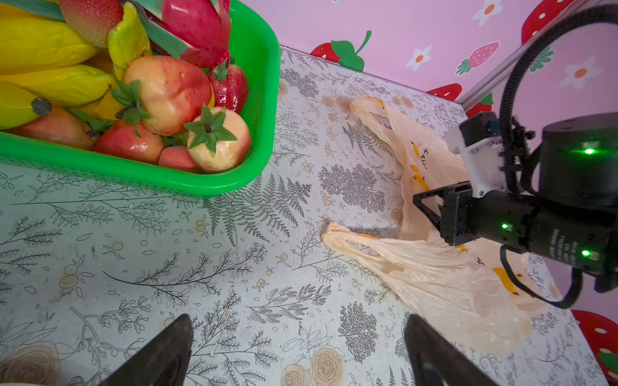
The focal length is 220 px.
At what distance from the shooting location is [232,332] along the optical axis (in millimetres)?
228

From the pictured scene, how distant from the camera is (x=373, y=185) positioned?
15.44 inches

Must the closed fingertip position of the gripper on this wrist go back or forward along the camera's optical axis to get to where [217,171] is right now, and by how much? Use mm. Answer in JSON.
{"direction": "forward", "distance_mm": 108}

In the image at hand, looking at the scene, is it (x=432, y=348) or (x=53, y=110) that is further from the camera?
(x=53, y=110)

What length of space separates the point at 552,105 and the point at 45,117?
36.76 inches

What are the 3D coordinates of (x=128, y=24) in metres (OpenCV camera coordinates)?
(-0.136, -0.134, 0.172)

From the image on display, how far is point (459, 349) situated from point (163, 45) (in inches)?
20.88

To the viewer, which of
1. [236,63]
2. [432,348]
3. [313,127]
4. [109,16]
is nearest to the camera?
[432,348]

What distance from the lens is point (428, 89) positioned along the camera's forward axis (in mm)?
655

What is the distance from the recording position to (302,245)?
0.29 m

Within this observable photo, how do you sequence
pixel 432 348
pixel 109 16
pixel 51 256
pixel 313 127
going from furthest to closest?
1. pixel 313 127
2. pixel 51 256
3. pixel 109 16
4. pixel 432 348

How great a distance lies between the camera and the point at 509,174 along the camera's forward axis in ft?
0.76

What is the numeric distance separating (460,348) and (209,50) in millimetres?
512

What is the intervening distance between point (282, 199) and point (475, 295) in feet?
1.13

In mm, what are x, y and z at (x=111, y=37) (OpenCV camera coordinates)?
(-145, -120, 167)

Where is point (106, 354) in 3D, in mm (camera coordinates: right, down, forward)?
(-168, 123, 187)

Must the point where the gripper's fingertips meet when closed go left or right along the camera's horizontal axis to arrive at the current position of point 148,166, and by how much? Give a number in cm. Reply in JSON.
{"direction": "left", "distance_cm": 11.7}

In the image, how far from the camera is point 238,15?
11.34 inches

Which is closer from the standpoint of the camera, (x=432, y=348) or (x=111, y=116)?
(x=432, y=348)

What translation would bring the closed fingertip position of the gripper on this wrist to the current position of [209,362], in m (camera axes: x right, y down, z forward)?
(-0.088, 0.095, 0.117)

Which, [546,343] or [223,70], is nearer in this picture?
[223,70]

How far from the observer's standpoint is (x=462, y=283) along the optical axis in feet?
1.15

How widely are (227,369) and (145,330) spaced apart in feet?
0.28

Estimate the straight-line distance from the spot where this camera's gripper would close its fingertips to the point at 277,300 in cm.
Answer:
17.4

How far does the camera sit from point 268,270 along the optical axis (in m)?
0.27

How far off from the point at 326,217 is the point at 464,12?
0.55m

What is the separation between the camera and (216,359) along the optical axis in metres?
0.21
